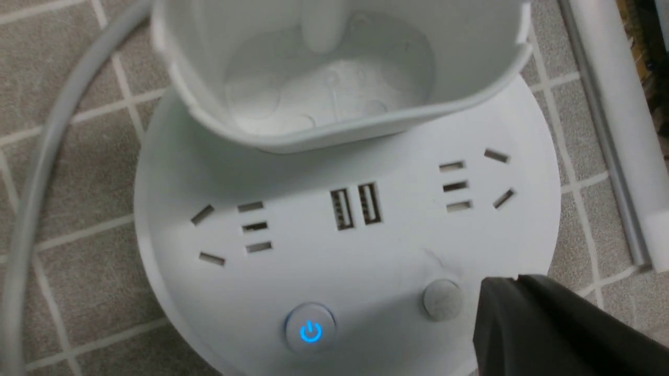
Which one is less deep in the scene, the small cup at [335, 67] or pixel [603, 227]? small cup at [335, 67]
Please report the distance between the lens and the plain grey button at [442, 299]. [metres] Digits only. 0.145
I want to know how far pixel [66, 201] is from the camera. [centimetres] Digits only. 16.1
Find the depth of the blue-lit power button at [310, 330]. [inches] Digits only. 5.6
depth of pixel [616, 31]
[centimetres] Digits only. 16.8
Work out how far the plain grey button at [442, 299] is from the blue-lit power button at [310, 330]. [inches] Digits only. 1.6
